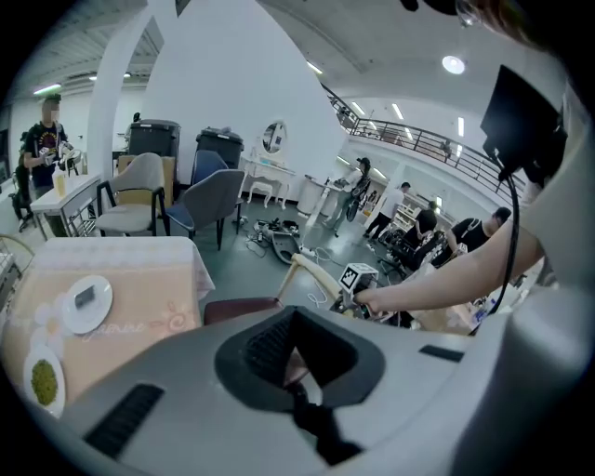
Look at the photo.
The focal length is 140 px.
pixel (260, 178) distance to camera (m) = 2.39
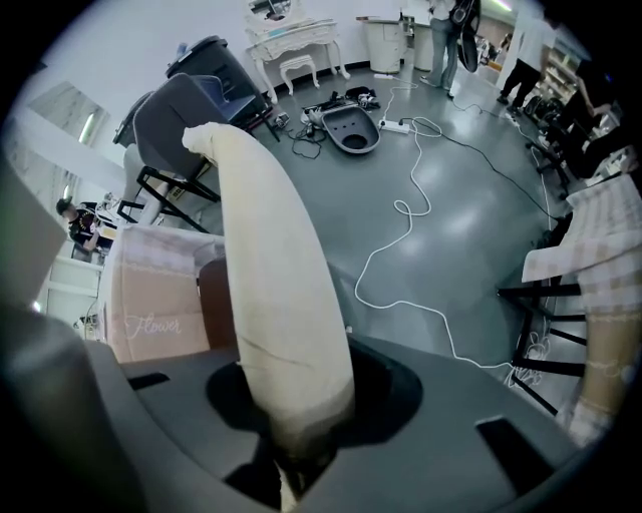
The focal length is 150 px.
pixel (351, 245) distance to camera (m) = 0.73
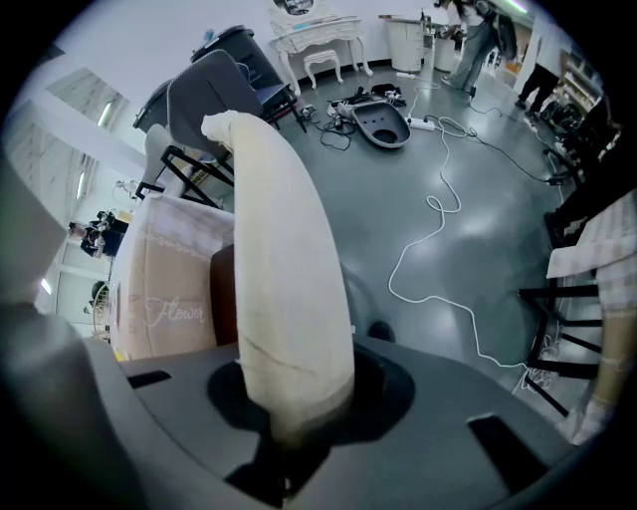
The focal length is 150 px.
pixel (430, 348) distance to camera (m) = 0.51
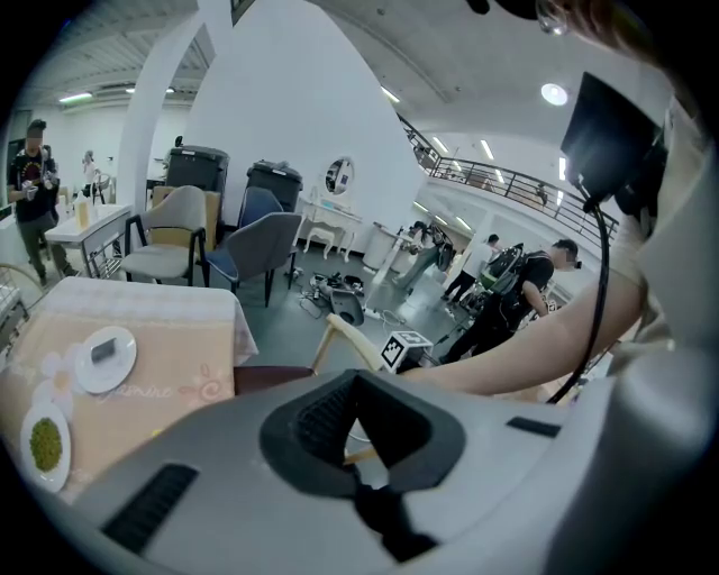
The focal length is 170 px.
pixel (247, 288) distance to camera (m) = 1.38
